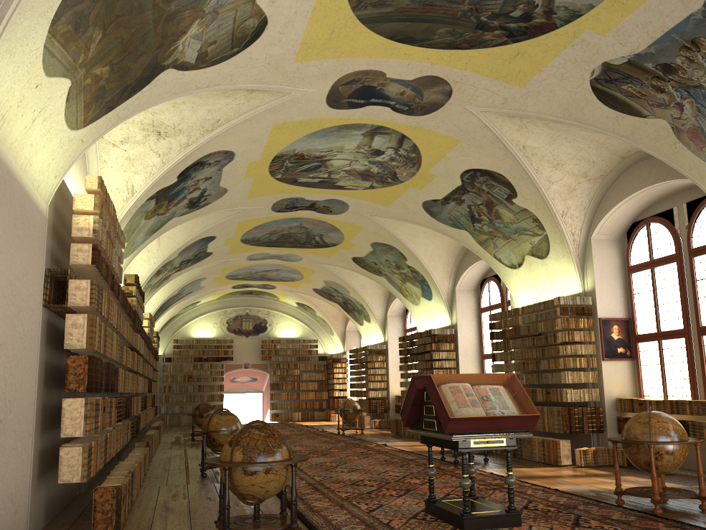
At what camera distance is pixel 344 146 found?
15192mm

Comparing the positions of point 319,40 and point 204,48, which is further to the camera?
point 319,40

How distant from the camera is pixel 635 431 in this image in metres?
9.15

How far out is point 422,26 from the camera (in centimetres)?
1027

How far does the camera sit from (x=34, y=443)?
8.04 meters

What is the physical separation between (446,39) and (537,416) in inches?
247

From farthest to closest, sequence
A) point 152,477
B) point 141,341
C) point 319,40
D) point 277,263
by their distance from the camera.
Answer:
point 277,263 → point 141,341 → point 152,477 → point 319,40

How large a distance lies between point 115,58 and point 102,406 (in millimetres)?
5096

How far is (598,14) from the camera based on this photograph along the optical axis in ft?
31.4

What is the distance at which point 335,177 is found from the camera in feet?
57.2

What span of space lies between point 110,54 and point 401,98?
6.63 meters

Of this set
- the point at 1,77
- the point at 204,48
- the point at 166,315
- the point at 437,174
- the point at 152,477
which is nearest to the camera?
the point at 1,77

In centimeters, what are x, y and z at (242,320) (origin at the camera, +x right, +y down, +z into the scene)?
(-668, 335, 3825)

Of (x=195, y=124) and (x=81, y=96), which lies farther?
(x=195, y=124)

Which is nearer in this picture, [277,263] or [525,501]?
[525,501]

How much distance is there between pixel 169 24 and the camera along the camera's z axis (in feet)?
25.7

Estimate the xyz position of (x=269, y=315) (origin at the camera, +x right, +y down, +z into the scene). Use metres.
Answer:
(-5.10, 3.09, 38.73)

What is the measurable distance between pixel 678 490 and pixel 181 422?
3000 cm

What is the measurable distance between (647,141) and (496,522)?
7440mm

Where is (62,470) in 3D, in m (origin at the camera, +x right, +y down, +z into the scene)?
(-3.69, 2.60, 8.01)

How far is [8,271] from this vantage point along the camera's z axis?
21.0 ft

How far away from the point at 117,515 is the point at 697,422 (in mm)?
10577

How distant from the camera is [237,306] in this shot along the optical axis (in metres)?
38.3
